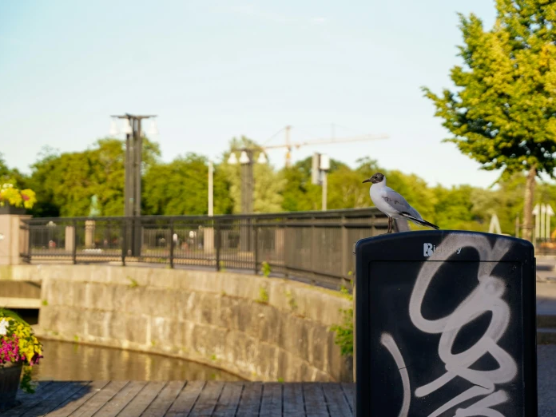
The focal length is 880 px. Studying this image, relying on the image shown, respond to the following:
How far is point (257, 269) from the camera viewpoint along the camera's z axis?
61.1ft

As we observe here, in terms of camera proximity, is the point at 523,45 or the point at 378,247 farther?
the point at 523,45

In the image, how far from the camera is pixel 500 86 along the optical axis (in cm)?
2320

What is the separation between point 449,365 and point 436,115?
73.6 ft

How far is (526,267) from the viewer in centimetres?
385

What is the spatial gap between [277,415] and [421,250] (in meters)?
4.14

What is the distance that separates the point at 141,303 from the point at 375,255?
19.0m

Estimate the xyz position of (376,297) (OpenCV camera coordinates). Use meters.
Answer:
(0.43, 0.39, 3.86)

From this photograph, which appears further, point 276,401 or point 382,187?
point 276,401

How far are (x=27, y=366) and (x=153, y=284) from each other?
1441cm

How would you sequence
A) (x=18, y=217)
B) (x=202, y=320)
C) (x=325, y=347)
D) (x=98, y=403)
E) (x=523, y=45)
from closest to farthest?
(x=98, y=403) < (x=325, y=347) < (x=202, y=320) < (x=523, y=45) < (x=18, y=217)

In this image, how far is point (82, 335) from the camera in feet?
78.1

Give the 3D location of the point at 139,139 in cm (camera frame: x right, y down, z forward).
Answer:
(-536, -267, 3397)

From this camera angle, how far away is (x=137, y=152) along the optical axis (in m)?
33.8

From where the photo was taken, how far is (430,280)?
384 cm

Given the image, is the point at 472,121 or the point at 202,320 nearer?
the point at 202,320

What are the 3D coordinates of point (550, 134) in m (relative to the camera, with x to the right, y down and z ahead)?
(6.85, -1.86, 22.12)

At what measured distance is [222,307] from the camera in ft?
62.1

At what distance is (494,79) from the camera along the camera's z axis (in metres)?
23.2

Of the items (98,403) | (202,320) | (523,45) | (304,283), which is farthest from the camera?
(523,45)

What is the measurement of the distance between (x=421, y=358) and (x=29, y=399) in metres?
5.57

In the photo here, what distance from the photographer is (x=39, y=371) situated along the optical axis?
1702 cm

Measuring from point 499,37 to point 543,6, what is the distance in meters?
1.75
